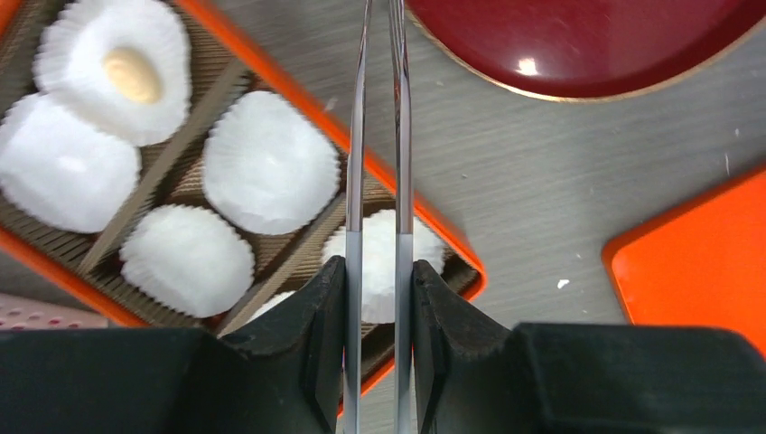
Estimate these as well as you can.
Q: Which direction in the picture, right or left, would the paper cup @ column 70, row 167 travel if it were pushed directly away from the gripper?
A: left
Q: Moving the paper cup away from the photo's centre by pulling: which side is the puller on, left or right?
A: left
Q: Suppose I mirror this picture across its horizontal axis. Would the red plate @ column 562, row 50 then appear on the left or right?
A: right
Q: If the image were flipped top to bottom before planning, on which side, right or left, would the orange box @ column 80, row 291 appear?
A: left
